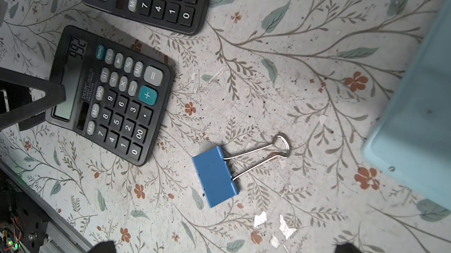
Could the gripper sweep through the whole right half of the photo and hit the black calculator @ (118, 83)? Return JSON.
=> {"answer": "no"}
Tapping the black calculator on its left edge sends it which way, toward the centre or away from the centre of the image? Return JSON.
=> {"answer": "toward the centre"}
